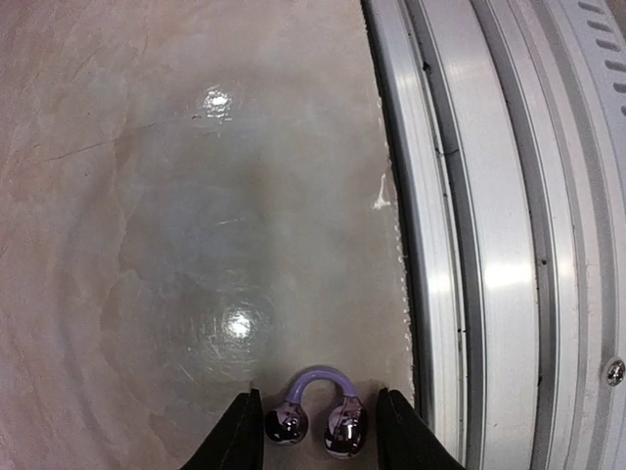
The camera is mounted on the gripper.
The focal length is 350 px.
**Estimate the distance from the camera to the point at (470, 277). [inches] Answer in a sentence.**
The point at (470, 277) lies at roughly 3.8 inches from the camera.

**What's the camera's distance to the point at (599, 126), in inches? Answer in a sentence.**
The distance between the lens and the point at (599, 126) is 3.8 inches.

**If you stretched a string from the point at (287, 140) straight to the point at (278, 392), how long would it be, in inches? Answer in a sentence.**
The Euclidean distance from the point at (287, 140) to the point at (278, 392) measures 3.0 inches.

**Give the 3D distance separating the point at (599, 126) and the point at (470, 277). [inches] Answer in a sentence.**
The Euclidean distance from the point at (599, 126) to the point at (470, 277) measures 3.2 inches.

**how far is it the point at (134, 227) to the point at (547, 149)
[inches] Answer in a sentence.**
Measured in 3D, the distance from the point at (134, 227) to the point at (547, 149) is 5.5 inches.

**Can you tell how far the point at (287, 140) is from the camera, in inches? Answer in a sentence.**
The camera's distance to the point at (287, 140) comes out to 4.0 inches.

